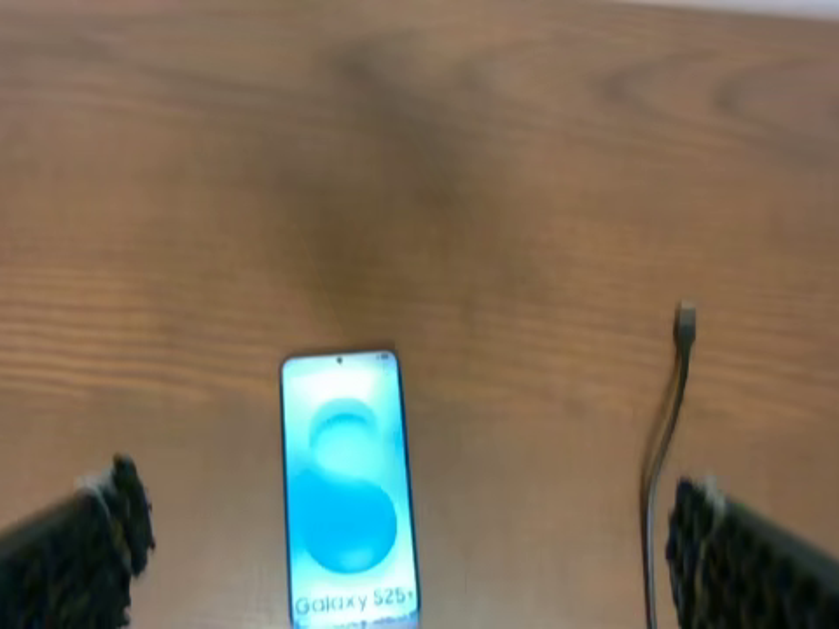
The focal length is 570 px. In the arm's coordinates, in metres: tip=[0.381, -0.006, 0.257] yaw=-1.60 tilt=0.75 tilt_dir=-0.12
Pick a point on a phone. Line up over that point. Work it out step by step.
Phone: pixel (345, 451)
Spot straight below the gripper: (372, 491)
Offset right in the picture ≈ -0.017 m
Offset up in the picture ≈ 0.023 m
Picture right, in the arm's axes = (cos(yaw), sin(yaw)) = (cos(-1.60), sin(-1.60)) = (-0.029, -1.000)
Picture up, in the arm's axes = (-sin(yaw), cos(yaw)) = (1.000, -0.029)
Move = offset right · picture right + offset up · picture up = -0.017 · (-0.029, -1.000) + 0.023 · (1.000, -0.029) = (0.023, 0.016) m
Goal = tip + move = (0.381, -0.006) + (0.023, 0.016) = (0.404, 0.010) m
Length of the move = √(0.023² + 0.016²) = 0.028 m
Lined up before the move (within 0.02 m)? 0.028 ≥ 0.02, so no
